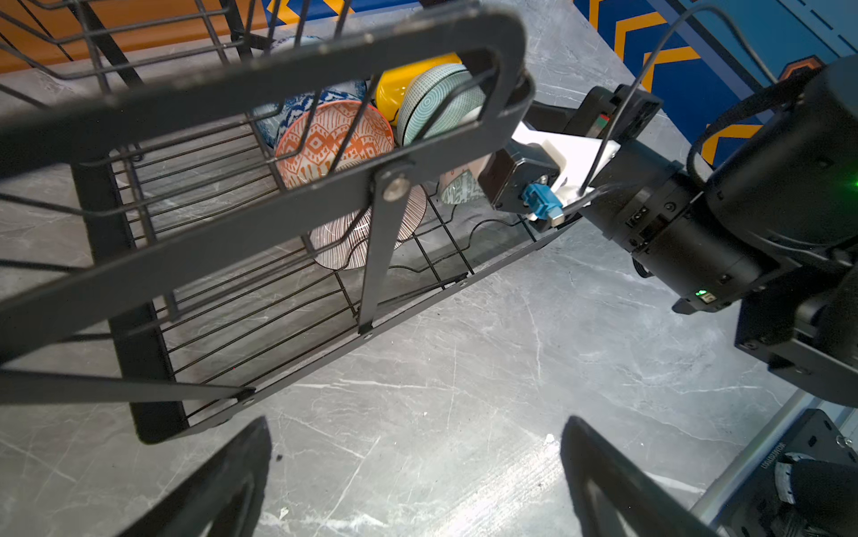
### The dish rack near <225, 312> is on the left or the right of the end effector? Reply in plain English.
To reach the dish rack near <225, 312>, the hand has to go left.

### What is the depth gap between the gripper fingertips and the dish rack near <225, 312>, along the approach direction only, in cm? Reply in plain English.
Moving straight along its axis, the tool tip reaches the level of the dish rack near <225, 312> after 17.9 cm.

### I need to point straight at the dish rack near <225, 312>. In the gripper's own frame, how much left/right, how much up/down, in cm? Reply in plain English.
The in-plane displacement from the gripper axis to the dish rack near <225, 312> amounts to 18.2 cm to the left and 8.1 cm down.

